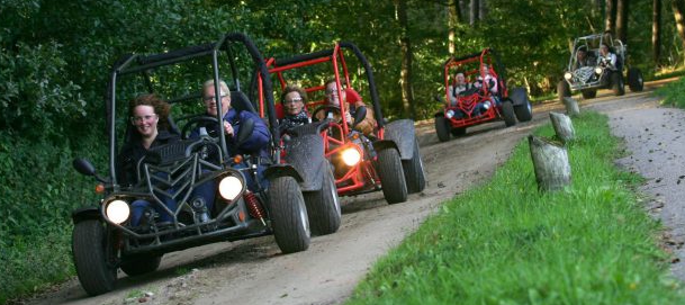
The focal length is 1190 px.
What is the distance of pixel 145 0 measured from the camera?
15969mm

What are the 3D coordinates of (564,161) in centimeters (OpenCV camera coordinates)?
(185, 8, 994)

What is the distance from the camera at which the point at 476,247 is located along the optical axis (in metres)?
7.45

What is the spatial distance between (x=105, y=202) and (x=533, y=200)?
341 cm

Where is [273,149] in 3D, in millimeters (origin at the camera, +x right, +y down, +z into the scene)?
(-646, -32, 11221)

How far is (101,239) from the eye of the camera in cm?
973

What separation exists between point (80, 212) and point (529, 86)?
1433 inches

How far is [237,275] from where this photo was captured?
950 cm

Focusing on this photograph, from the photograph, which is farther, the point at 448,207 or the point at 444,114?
the point at 444,114

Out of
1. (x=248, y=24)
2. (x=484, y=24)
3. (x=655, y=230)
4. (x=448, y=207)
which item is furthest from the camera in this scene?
(x=484, y=24)

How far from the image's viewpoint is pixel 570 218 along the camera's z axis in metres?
7.90

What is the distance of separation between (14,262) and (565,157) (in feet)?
18.7

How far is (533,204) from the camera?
9.01 meters

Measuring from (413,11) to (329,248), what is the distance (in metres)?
32.1

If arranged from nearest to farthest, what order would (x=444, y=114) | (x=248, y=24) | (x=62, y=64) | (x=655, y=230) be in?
(x=655, y=230)
(x=62, y=64)
(x=248, y=24)
(x=444, y=114)

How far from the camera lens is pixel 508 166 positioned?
13.9 m

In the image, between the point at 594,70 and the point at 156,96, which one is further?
the point at 594,70

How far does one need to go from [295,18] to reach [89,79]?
287 inches

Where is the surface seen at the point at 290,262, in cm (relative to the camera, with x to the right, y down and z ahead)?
(-42, 88, 957)

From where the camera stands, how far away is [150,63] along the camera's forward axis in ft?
35.3

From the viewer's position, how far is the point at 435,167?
61.3ft

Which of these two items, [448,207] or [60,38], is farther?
[60,38]

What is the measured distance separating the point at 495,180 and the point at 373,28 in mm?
24384
